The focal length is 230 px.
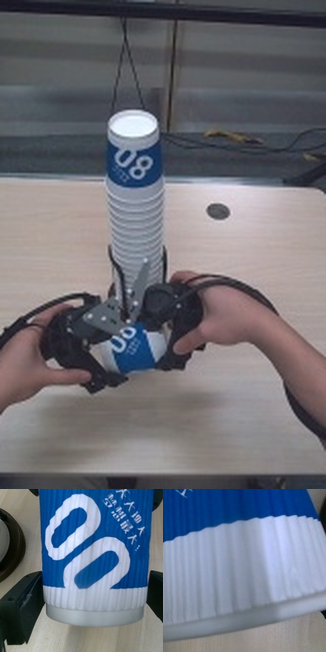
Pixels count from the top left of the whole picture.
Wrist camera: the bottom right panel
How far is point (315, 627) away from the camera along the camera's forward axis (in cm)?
19.5

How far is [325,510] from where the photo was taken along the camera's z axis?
0.18 metres

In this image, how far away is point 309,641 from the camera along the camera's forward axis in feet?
0.64

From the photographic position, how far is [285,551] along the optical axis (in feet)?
0.17

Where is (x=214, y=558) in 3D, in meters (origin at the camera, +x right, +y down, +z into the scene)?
(-0.006, -0.003, 0.049)

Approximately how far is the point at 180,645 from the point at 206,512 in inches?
6.02

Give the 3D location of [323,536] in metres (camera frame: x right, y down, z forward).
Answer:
(0.021, -0.009, 0.065)

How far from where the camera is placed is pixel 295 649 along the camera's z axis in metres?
0.19

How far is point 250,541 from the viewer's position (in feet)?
0.16

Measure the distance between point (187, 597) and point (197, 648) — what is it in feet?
0.47

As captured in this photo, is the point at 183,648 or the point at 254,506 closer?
the point at 254,506

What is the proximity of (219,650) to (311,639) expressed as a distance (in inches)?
2.99

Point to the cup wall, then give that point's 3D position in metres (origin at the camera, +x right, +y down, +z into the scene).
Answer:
(229, 562), at (-0.003, -0.002, 0.048)

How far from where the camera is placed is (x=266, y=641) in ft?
0.62

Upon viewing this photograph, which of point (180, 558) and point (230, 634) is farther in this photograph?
point (230, 634)

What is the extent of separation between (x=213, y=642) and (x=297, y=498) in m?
0.15

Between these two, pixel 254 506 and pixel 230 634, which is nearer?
pixel 254 506

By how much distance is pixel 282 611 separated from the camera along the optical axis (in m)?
0.05
